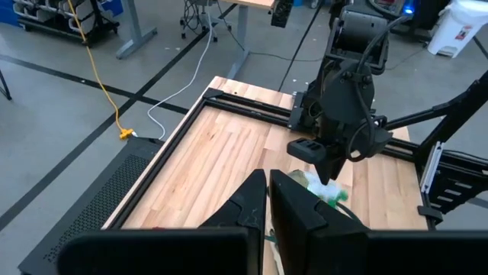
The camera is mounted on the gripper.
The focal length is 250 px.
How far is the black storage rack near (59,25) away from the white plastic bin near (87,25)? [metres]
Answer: About 0.395 meters.
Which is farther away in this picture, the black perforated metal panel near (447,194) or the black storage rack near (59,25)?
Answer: The black storage rack is further.
